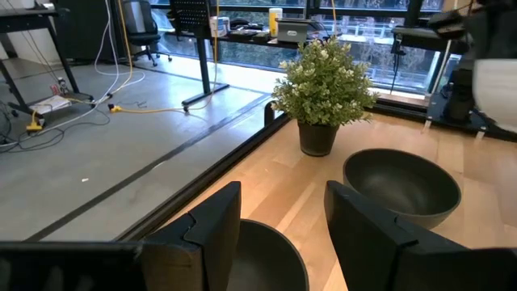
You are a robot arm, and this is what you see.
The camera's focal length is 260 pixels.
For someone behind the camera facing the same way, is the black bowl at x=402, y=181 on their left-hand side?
no
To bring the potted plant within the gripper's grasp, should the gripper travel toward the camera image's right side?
yes
